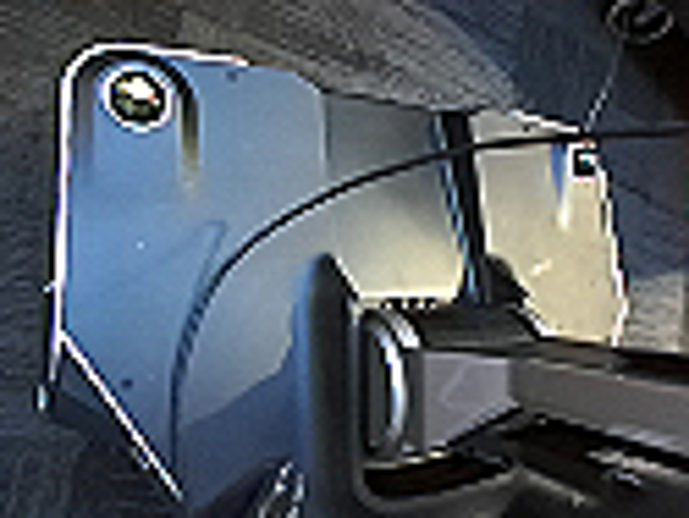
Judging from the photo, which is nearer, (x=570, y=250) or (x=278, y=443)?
(x=278, y=443)

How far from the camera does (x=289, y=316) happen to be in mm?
457

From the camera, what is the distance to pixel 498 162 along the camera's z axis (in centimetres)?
61.7

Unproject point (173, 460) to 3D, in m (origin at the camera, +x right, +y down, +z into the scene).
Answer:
(-0.137, 0.161, 0.394)

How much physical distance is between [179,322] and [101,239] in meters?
0.09

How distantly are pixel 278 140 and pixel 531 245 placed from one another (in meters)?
0.34

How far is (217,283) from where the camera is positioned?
0.43 meters

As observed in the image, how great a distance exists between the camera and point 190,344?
1.359 feet

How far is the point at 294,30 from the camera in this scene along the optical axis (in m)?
0.80

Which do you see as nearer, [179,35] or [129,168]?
[129,168]

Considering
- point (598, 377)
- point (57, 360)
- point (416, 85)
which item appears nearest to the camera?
point (598, 377)

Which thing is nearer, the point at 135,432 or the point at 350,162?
the point at 135,432

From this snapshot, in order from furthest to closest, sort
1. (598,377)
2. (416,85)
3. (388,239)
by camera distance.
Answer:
(416,85), (388,239), (598,377)

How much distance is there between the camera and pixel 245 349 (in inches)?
17.07

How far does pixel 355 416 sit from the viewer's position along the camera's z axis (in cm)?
42.4

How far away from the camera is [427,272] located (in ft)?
1.86

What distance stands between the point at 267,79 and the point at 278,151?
7.5 centimetres

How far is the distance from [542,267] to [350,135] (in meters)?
0.29

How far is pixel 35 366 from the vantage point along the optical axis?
65.5 cm

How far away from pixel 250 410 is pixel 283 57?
0.58m

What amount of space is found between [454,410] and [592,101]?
1.05 meters

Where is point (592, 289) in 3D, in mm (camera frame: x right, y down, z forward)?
(332, 41, 649)

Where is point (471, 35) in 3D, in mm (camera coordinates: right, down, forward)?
(249, -437, 971)
